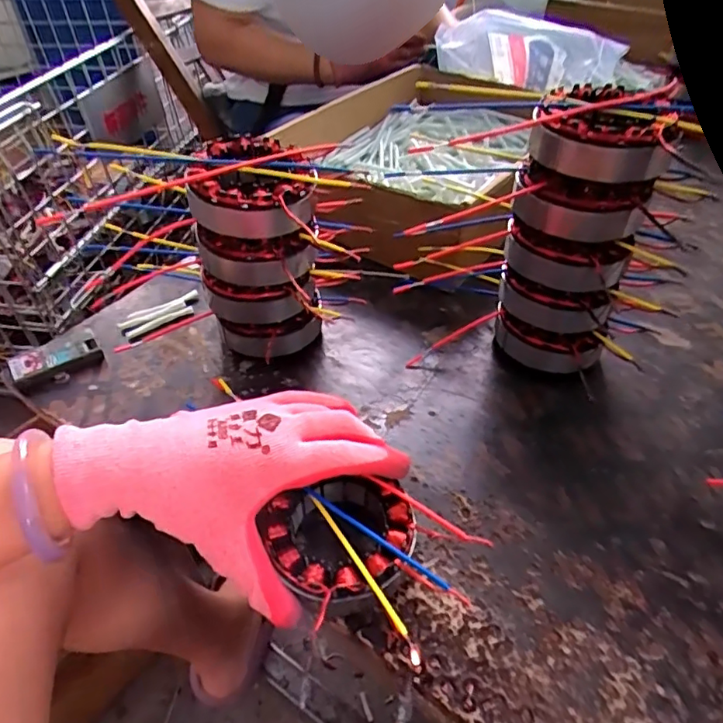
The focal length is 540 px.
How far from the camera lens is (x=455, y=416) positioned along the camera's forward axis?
0.409 metres

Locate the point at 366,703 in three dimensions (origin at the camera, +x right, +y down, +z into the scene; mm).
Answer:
(7, 483, 764)

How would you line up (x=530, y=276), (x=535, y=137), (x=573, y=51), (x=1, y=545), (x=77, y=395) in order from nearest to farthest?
(x=1, y=545)
(x=535, y=137)
(x=530, y=276)
(x=77, y=395)
(x=573, y=51)

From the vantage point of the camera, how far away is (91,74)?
1300mm

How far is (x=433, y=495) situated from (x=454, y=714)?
126 mm

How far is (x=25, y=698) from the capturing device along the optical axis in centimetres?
31.9

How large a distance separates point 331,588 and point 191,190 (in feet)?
0.837

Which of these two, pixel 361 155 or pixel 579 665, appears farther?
pixel 361 155

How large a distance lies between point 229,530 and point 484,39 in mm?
683

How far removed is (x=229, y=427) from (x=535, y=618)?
201mm

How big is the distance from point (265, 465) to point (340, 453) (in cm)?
4.3

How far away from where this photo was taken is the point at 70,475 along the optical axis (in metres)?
0.263

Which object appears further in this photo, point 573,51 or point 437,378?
point 573,51

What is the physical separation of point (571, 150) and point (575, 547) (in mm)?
248

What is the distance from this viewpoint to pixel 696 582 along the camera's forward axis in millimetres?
320

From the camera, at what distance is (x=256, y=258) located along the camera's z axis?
0.370 metres

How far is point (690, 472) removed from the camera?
14.70 inches

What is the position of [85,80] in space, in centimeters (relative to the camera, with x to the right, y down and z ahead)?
(-66.0, -67.3, 129.9)

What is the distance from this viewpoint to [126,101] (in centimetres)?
114.2

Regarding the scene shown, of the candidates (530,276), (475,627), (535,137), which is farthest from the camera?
(530,276)

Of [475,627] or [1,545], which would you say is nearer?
[1,545]

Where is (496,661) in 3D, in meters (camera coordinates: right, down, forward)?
(0.071, 0.159, 0.288)

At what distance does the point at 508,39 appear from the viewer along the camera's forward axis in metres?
0.678
